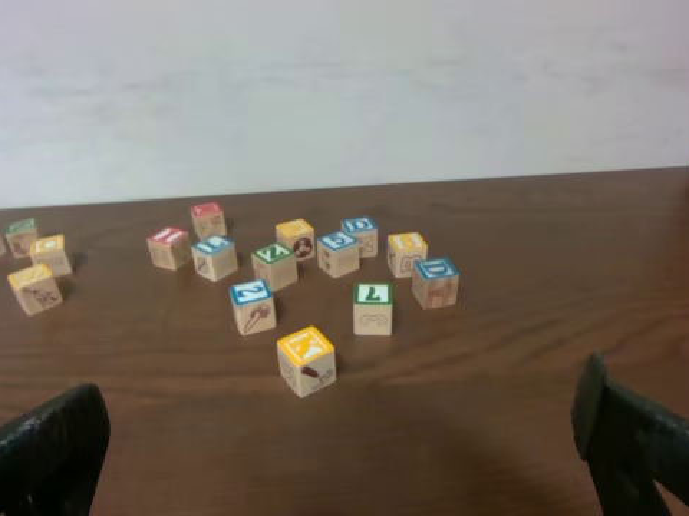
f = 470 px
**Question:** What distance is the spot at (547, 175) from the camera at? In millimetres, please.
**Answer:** 644 millimetres.

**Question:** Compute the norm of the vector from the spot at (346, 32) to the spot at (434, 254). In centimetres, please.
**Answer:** That's roughly 28.0 centimetres.

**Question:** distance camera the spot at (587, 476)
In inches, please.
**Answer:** 10.2 inches from the camera.

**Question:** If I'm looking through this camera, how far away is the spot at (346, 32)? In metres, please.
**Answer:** I'd say 0.535 metres.

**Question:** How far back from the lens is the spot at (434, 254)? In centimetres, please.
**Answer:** It's roughly 46.9 centimetres from the lens.

